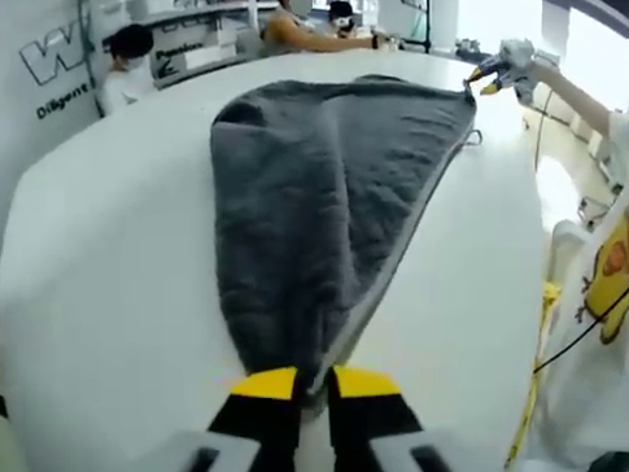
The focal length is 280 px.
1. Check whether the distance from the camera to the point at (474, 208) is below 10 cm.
No.
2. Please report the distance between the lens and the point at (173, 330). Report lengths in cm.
Roughly 14.9 cm.
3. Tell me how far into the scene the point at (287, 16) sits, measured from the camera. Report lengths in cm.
Roughly 137.6 cm.
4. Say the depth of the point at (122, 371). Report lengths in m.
Roughly 0.125 m.
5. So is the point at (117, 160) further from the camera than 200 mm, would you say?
Yes.
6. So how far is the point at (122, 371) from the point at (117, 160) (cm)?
Roughly 38.9 cm.
